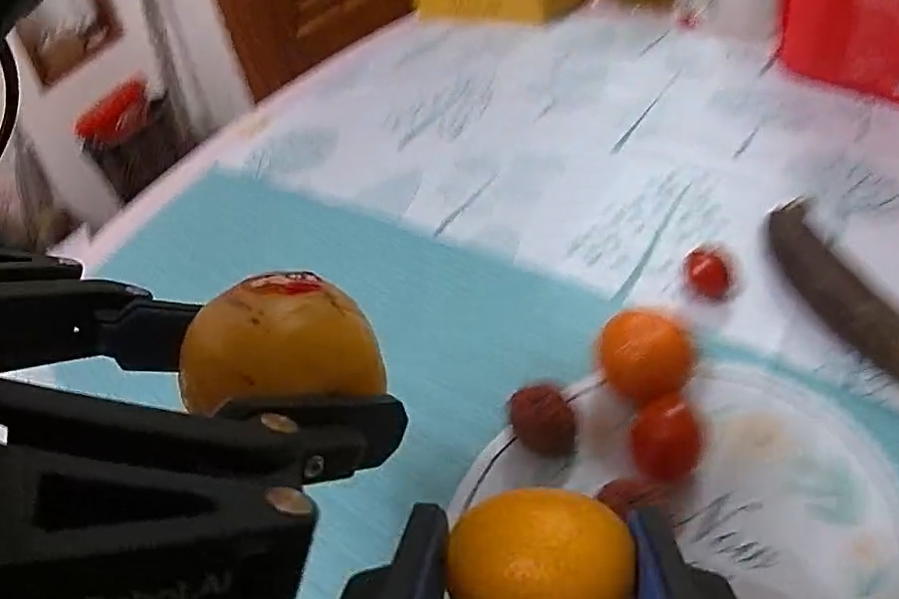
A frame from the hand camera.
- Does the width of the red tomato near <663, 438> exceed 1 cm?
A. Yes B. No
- A
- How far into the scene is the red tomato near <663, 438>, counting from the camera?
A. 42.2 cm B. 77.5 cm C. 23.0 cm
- C
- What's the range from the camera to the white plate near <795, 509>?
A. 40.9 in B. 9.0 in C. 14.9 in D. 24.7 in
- B
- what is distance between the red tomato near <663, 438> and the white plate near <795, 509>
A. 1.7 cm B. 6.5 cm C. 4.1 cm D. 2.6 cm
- B
